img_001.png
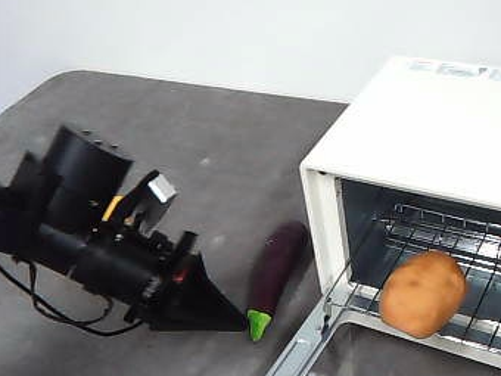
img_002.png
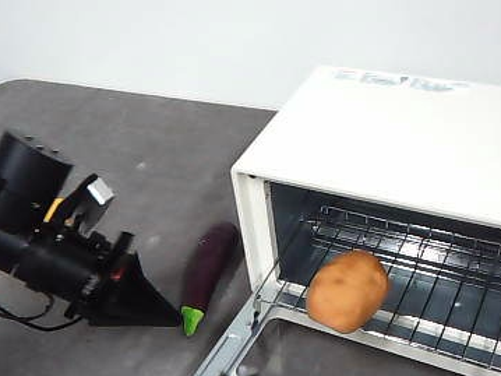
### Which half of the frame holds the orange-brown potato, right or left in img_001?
right

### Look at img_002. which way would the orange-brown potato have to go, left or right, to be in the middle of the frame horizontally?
left

